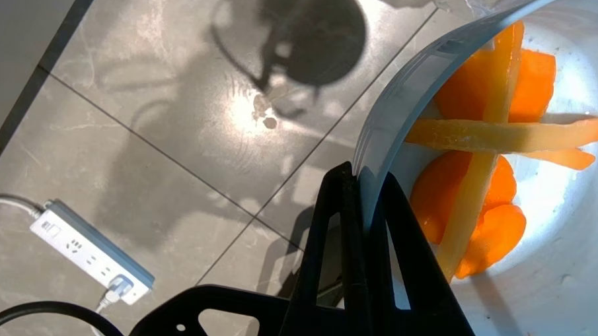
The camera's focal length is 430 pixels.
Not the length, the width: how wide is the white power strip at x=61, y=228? ~0.064 m
